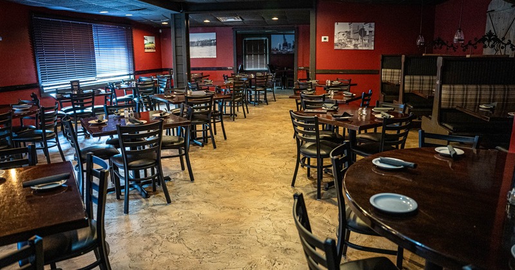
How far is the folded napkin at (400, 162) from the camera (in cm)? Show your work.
Edge pixels: (378, 159), (416, 166)
True size ≈ 21.5 cm
Size in pixels = √((416 − 378)² + (166 − 159)²) = 39 px
Focal length ≈ 360 px
Depth = focal length × true size / size in pixels = 360 × 21.5 / 39 = 198.5 cm
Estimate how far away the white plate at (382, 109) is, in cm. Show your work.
Edge pixels: (371, 109), (393, 109)
True size ≈ 24.2 cm
Size in pixels = 393 − 371 = 22 px
Depth = focal length × true size / size in pixels = 360 × 24.2 / 22 = 396.0 cm
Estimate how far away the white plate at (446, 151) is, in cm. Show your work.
Edge pixels: (435, 150), (464, 151)
True size ≈ 18.3 cm
Size in pixels = √((464 − 435)² + (151 − 150)²) = 29 px
Depth = focal length × true size / size in pixels = 360 × 18.3 / 29 = 227.2 cm
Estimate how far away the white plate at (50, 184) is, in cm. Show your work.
Edge pixels: (31, 188), (66, 181)
True size ≈ 19.4 cm
Size in pixels = √((66 − 31)² + (188 − 181)²) = 36 px
Depth = focal length × true size / size in pixels = 360 × 19.4 / 36 = 194.0 cm
